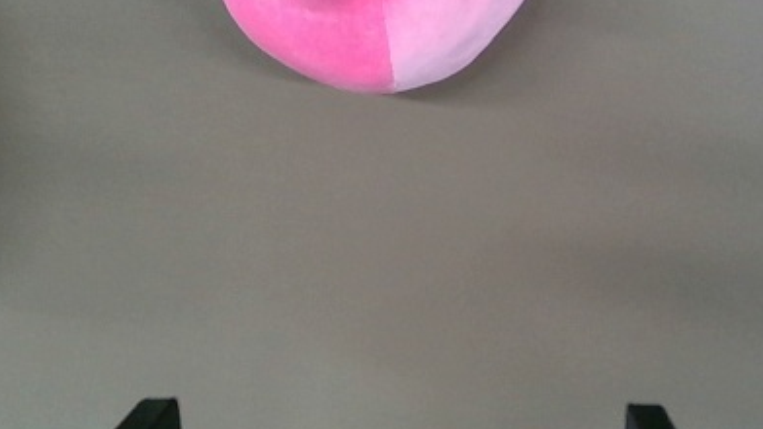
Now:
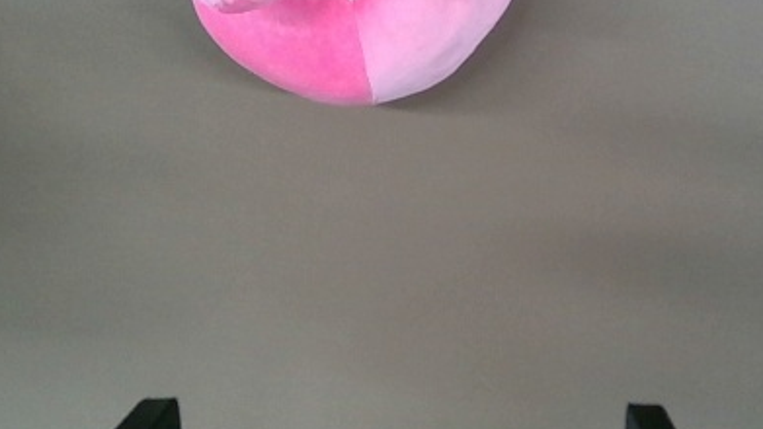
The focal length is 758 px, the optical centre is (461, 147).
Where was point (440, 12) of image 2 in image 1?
[461, 2]
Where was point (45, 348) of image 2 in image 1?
[61, 330]
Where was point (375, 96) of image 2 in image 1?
[396, 83]
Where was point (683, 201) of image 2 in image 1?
[689, 195]
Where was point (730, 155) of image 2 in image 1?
[735, 150]
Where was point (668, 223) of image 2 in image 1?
[674, 216]
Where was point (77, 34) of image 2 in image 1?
[101, 21]
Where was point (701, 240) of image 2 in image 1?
[706, 233]
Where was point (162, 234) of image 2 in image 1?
[179, 220]
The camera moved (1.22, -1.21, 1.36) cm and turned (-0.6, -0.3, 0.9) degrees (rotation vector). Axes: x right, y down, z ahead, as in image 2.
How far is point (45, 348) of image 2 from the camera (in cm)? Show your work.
In image 1: (61, 330)
Lens distortion: small
With the camera's turn undone = (61, 330) rotated by (0.6, 0.3, -0.9) degrees = (70, 327)
Disparity in x = 70 - 45 = 25 px
Pixels from centre = 70 - 461 = -391 px
Depth = (focal length × move right - pixels from centre × move ahead) / disparity = (758 × 1.22 - (-391) × 1.36) / 25 = (924.76 - (-531.76)) / 25 = 1456.52 / 25 = 58.3 cm
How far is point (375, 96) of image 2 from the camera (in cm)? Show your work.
In image 1: (396, 83)
Lens distortion: small
With the camera's turn undone = (396, 83) rotated by (0.6, 0.3, -0.9) degrees = (399, 76)
Disparity in x = 399 - 375 = 24 px
Pixels from centre = 399 - 461 = -62 px
Depth = (focal length × move right - pixels from centre × move ahead) / disparity = (758 × 1.22 - (-62) × 1.36) / 24 = (924.76 - (-84.32)) / 24 = 1009.08 / 24 = 42.0 cm
